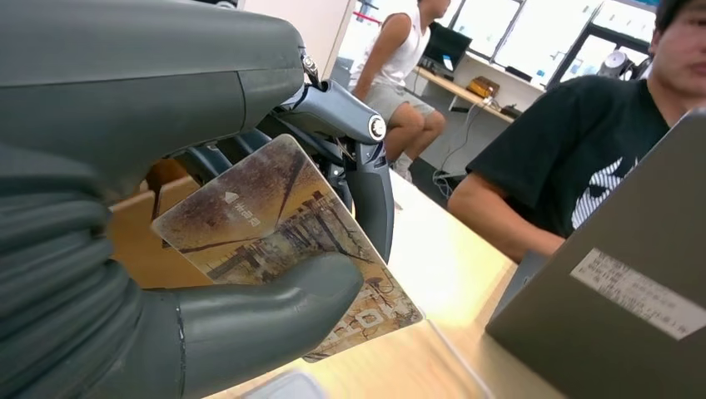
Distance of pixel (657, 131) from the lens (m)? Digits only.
0.635

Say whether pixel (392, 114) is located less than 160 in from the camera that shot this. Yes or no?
yes

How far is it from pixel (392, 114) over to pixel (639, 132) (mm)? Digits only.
1460

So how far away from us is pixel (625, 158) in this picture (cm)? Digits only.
63.9

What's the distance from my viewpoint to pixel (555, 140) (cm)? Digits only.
64.9

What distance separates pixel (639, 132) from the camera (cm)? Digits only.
64.0

